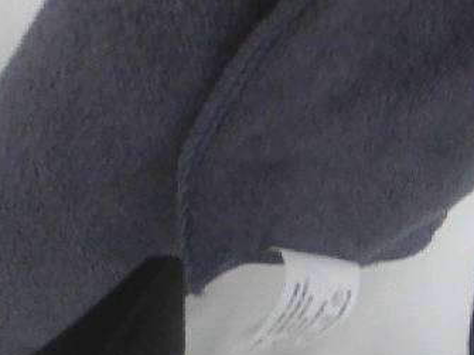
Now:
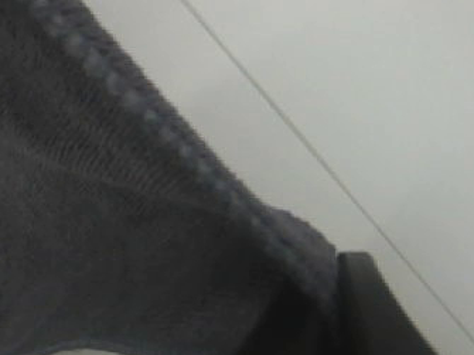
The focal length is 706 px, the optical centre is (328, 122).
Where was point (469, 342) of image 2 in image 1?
out of view
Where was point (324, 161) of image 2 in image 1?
out of view
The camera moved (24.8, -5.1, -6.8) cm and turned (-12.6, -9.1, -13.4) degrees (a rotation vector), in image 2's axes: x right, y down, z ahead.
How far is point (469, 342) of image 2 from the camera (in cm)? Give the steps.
In image 1: out of view, so can't triangulate
Estimated depth ≈ 50.5 cm
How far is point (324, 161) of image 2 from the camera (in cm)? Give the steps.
In image 1: out of view, so can't triangulate
Estimated depth ≈ 49.5 cm
